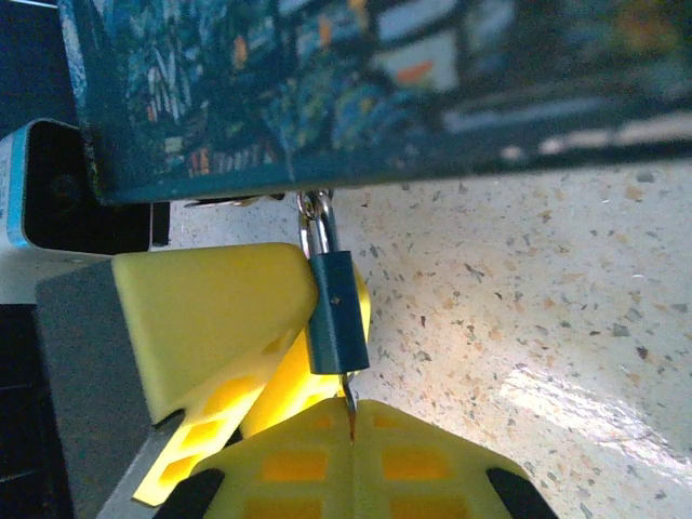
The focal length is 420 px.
does the camera sit more than 20 centimetres from point (x=426, y=205) Nope
does the camera sit more than 20 centimetres from the key at pixel (x=349, y=394) Nope
does the camera sit more than 7.7 centimetres from point (x=598, y=457) Yep
does the camera sit more than 20 centimetres from point (x=657, y=211) Nope
does the camera sit more than 20 centimetres from point (x=369, y=441) Nope
does the camera sit more than 19 centimetres from point (x=135, y=338) Nope
